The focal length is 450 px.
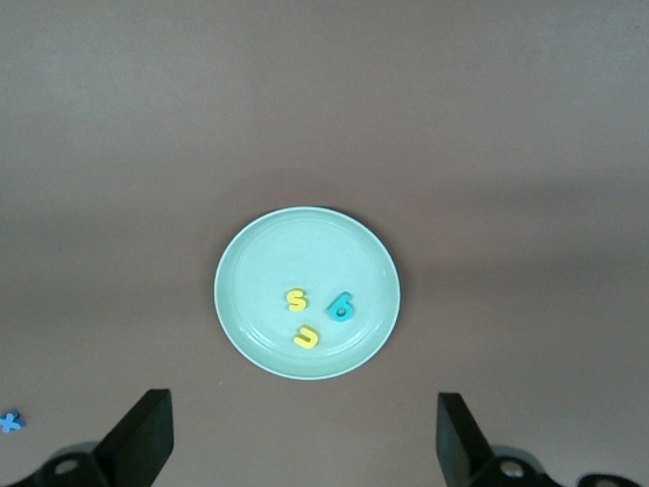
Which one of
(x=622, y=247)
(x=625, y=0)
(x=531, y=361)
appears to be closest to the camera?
(x=625, y=0)

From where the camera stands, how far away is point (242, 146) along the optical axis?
0.465 m

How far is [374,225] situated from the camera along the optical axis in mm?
481

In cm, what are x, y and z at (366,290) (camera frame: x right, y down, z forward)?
(4.6, 5.2, 49.7)

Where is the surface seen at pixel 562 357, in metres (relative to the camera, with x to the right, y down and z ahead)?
(0.276, 0.132, 0.513)

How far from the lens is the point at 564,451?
1.801 ft

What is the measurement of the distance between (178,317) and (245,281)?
96mm

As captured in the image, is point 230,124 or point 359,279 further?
point 359,279

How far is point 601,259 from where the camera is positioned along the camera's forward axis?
478 millimetres

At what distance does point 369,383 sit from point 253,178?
27.4 cm

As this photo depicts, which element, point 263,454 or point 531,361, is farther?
point 263,454

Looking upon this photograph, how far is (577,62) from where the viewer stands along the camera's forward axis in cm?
42.6

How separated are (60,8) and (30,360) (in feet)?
1.303

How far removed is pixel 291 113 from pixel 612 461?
22.46 inches

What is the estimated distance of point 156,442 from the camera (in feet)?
0.457

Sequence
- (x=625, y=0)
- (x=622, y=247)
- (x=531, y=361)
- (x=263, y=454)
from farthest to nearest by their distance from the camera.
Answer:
(x=263, y=454), (x=531, y=361), (x=622, y=247), (x=625, y=0)

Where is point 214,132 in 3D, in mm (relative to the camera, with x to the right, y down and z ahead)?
(-112, -114, 463)

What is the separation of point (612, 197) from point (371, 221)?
25.4cm

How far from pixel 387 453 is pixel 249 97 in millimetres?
452

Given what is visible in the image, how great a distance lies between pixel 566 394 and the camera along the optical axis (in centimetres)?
52.6

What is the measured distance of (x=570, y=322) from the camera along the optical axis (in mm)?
500

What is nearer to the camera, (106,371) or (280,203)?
(280,203)

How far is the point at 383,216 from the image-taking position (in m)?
0.478
